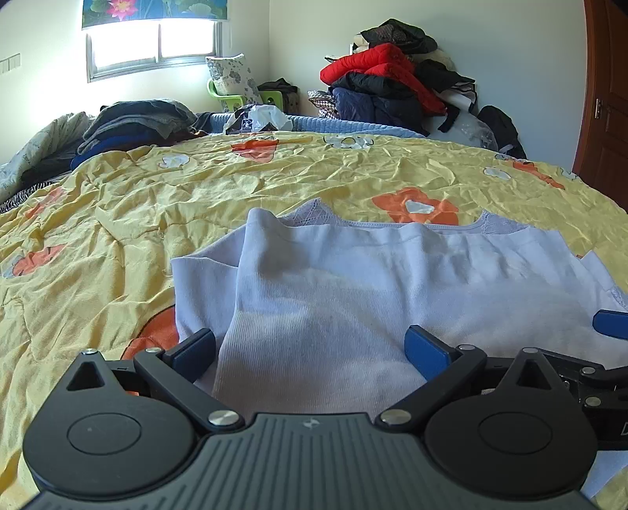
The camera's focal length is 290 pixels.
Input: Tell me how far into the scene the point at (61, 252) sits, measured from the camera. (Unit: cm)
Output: Somewhere near 22.1 cm.
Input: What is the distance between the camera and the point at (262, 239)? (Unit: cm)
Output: Roughly 20.0 cm from the viewpoint.
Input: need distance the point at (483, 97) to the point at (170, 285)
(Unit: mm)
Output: 2116 mm
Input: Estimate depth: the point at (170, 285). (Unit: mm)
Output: Roughly 190 mm from the viewpoint.
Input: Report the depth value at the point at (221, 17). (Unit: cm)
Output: 170.9 cm from the camera.
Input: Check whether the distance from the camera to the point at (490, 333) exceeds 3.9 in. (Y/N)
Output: Y.
